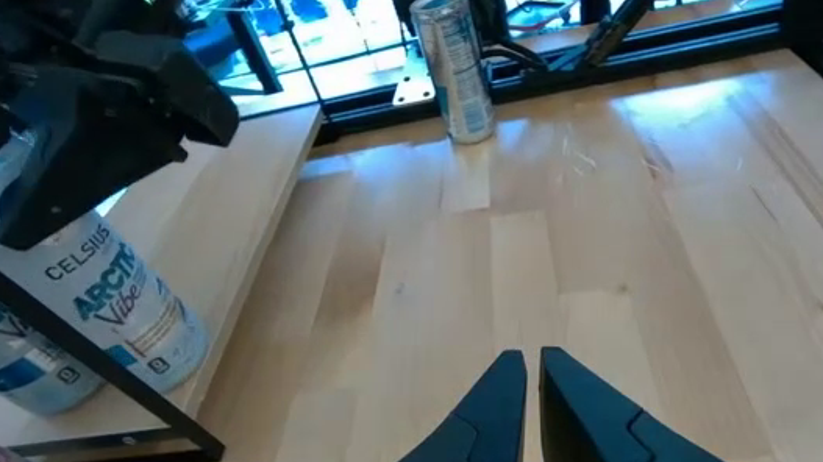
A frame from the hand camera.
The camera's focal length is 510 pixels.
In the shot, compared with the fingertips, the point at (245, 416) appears lower.
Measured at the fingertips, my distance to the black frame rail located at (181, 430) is 26.3 centimeters.
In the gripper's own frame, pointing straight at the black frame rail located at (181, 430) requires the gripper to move down.
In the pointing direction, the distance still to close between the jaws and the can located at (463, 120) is 43.1 centimeters.
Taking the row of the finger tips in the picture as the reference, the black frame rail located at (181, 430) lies below it.
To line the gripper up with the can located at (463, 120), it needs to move 2.5 centimeters to the left.
